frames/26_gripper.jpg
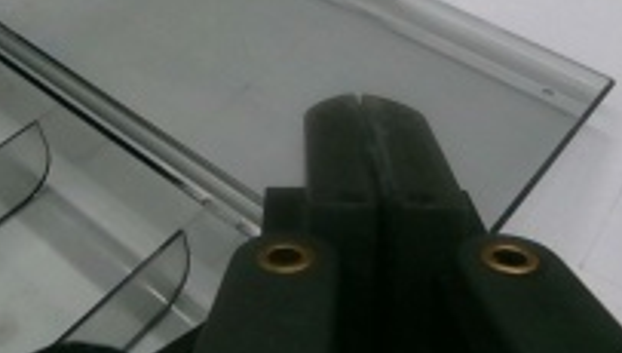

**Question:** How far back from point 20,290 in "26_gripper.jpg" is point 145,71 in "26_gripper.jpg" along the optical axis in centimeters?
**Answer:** 5.4

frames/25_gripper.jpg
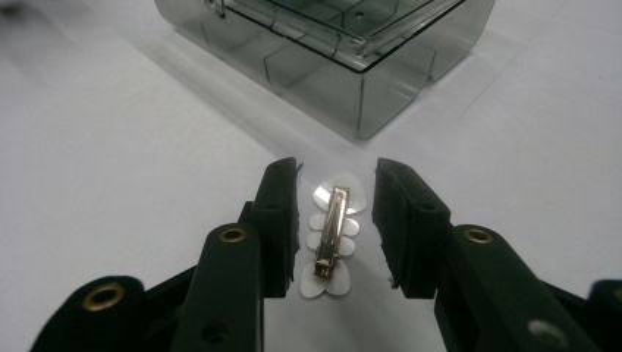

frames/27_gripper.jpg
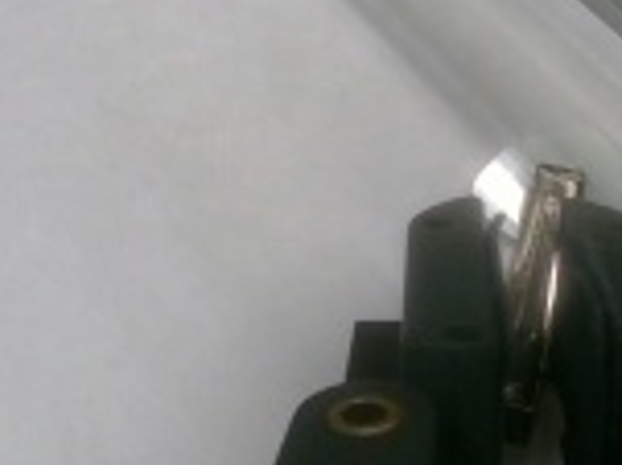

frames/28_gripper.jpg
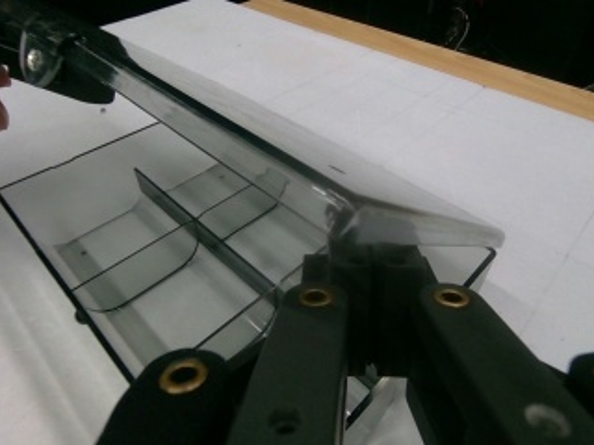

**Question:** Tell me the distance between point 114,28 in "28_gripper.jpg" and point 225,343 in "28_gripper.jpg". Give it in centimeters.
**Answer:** 43.3

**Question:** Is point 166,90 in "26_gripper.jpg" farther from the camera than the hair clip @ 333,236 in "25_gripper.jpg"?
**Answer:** yep

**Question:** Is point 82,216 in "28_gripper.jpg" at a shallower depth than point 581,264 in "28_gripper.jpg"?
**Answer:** nope

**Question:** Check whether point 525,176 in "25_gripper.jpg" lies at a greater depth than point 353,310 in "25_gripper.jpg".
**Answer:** yep

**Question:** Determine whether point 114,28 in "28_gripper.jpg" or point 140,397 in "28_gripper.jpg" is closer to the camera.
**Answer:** point 140,397 in "28_gripper.jpg"

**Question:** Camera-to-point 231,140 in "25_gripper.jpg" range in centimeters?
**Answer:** 16.3

